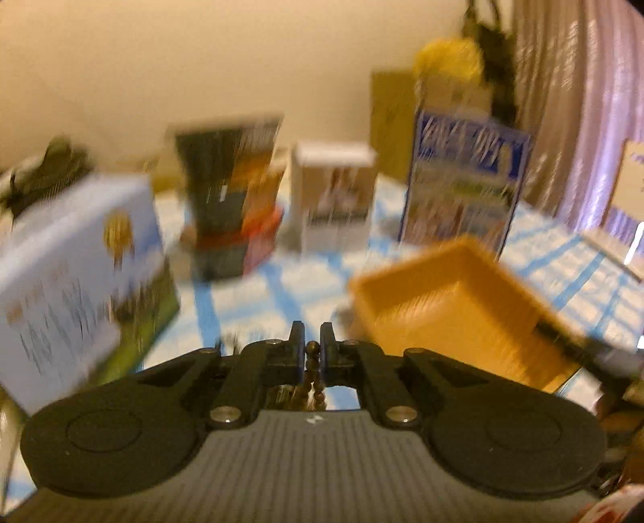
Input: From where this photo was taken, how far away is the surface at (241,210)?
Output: around 42.1cm
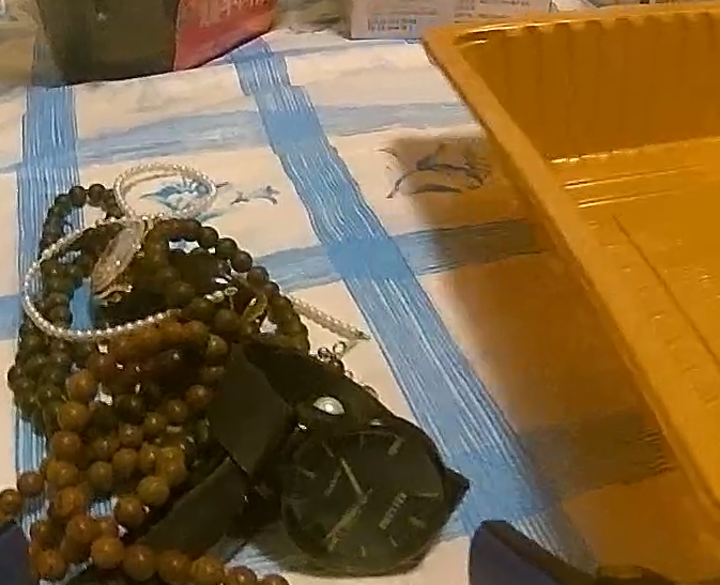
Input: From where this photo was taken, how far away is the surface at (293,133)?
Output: around 37.1cm
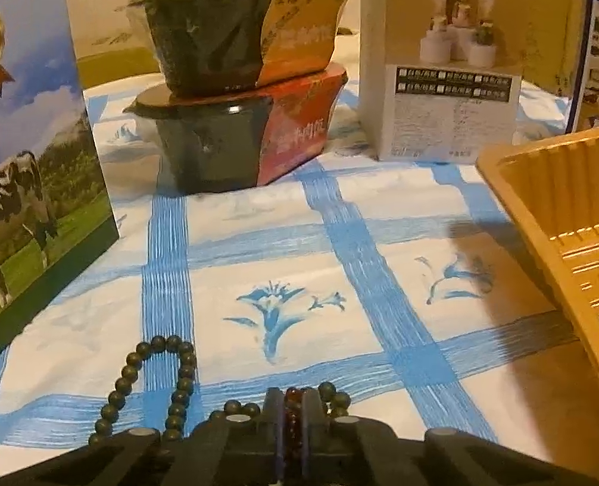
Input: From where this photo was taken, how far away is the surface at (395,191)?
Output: around 33.7cm
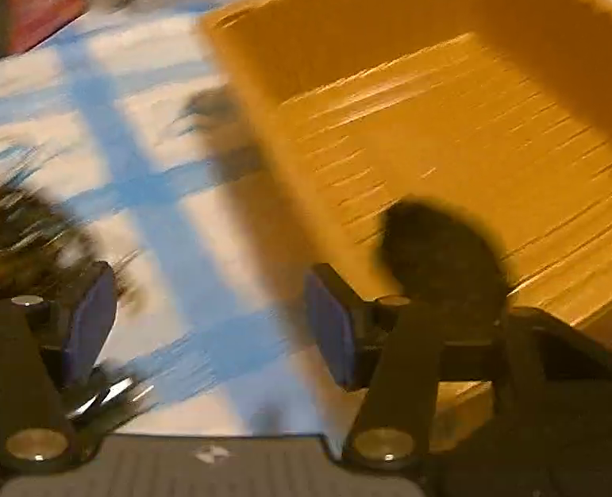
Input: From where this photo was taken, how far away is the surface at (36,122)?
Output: around 33.0cm
